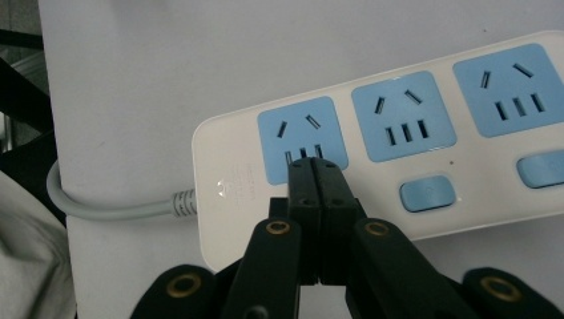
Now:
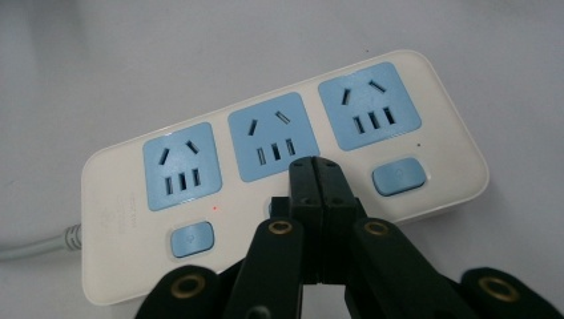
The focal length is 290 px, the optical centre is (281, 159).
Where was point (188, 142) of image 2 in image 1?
[307, 117]
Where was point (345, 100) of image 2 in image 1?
[485, 83]
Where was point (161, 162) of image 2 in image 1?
[279, 135]
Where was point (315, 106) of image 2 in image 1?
[451, 88]
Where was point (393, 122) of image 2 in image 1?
[543, 111]
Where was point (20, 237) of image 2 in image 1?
[115, 197]
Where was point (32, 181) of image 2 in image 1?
[122, 144]
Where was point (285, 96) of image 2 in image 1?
[415, 75]
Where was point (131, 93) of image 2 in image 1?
[220, 61]
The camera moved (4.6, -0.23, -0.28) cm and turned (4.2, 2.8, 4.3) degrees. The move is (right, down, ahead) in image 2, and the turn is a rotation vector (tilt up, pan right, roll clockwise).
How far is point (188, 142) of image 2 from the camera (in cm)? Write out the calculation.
In image 1: (307, 117)
Lens distortion: small
Without the rotation = (307, 117) rotated by (-4.2, -2.8, -4.3) degrees = (290, 137)
Disparity in x = 290 − 188 = 102 px
Pixels from centre = 290 − 281 = 9 px
Depth = (focal length × move right − pixels from centre × move ahead) / disparity = (290 × 4.6 − 9 × (-0.28)) / 102 = (1334 − (-2.52)) / 102 = 1336.52 / 102 = 13.1 cm
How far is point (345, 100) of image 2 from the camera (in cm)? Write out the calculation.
In image 1: (485, 83)
Lens distortion: small
Without the rotation = (485, 83) rotated by (-4.2, -2.8, -4.3) degrees = (456, 94)
Disparity in x = 456 − 345 = 111 px
Pixels from centre = 456 − 281 = 175 px
Depth = (focal length × move right − pixels from centre × move ahead) / disparity = (290 × 4.6 − 175 × (-0.28)) / 111 = (1334 − (-49)) / 111 = 1383 / 111 = 12.5 cm
